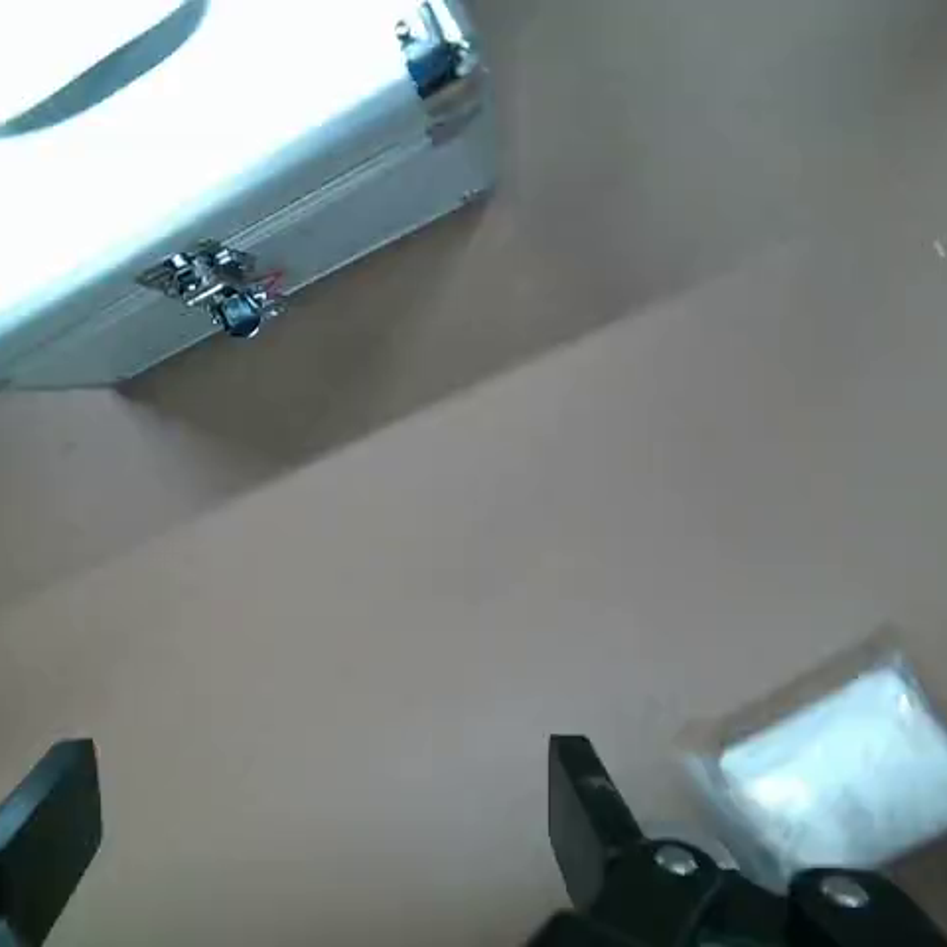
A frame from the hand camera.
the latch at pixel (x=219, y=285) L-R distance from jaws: Left: 0.051 metres
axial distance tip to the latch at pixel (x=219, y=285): 0.154 metres
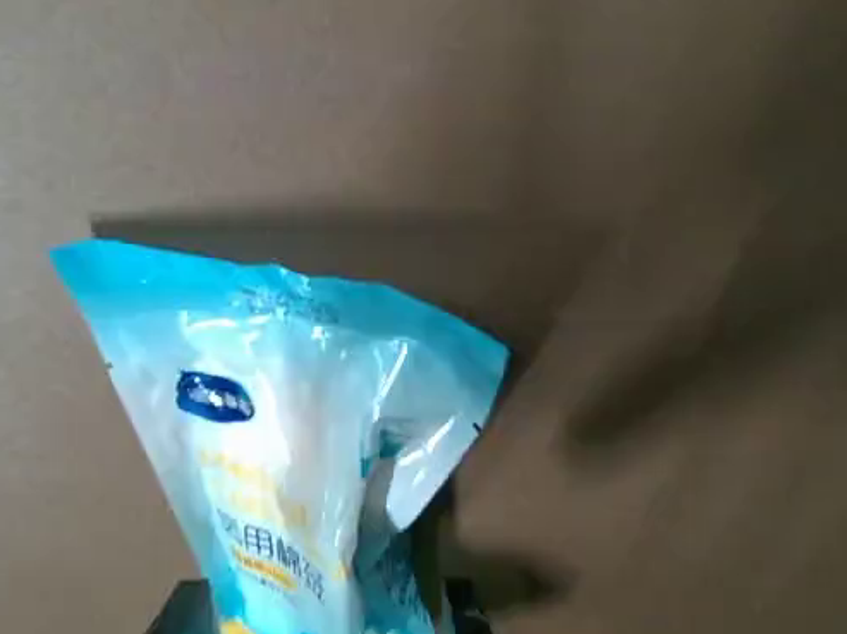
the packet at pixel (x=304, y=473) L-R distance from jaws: Left: 0.007 metres
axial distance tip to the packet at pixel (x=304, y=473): 0.009 metres
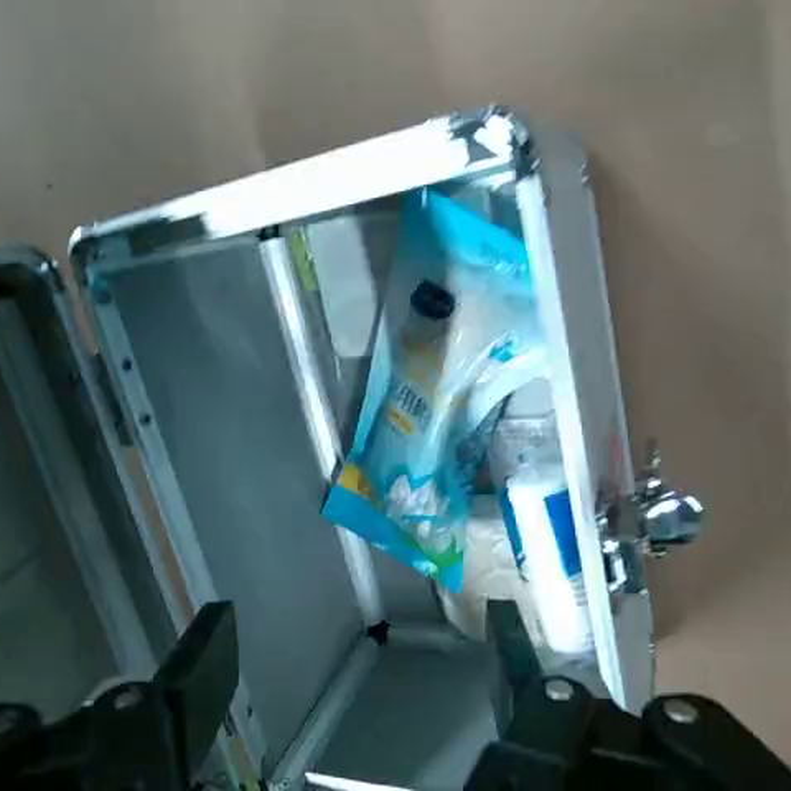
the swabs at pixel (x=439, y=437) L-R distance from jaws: Right: 0.026 metres
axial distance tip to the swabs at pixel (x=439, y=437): 0.139 metres
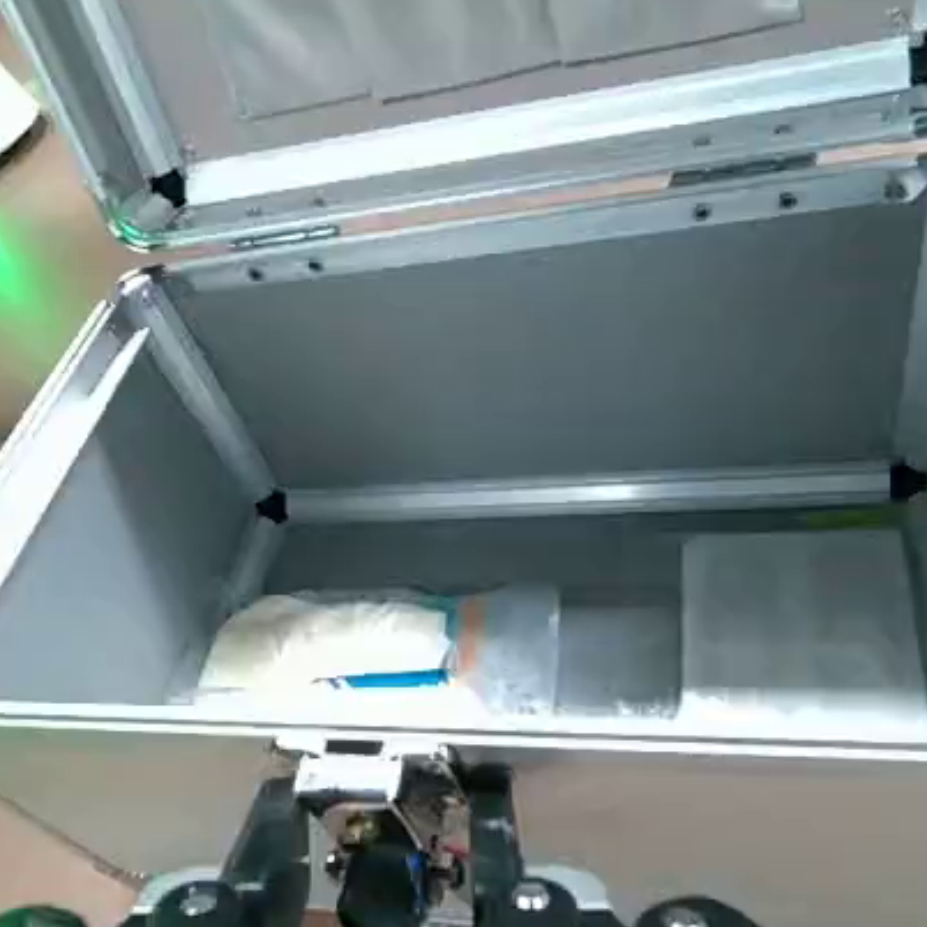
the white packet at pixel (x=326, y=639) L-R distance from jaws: Left: 0.030 metres
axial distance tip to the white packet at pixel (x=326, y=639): 0.139 metres
